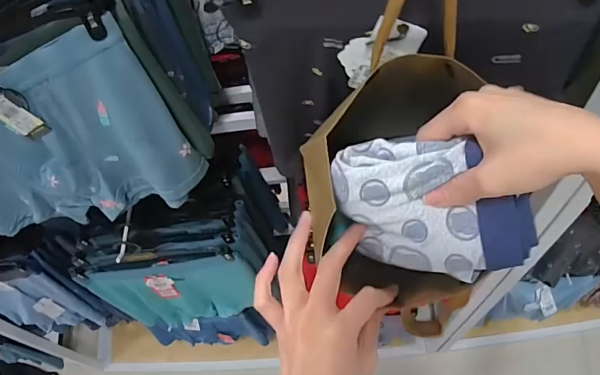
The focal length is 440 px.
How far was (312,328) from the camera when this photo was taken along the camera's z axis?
0.273m

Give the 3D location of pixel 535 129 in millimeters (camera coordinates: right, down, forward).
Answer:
(119, -33, 202)

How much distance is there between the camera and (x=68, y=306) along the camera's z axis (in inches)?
31.80

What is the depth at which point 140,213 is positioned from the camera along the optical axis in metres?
0.692

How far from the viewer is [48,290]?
71.8cm

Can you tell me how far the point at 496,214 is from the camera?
0.842 feet

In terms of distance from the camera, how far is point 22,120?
0.362 meters

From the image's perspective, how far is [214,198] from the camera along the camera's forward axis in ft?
2.235

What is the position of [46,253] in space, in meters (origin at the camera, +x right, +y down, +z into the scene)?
(-0.454, 0.101, 0.687)

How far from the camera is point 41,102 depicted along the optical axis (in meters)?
0.356

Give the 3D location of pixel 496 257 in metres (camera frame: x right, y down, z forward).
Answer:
(0.130, 0.045, 0.270)

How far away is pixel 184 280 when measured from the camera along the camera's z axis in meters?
0.679
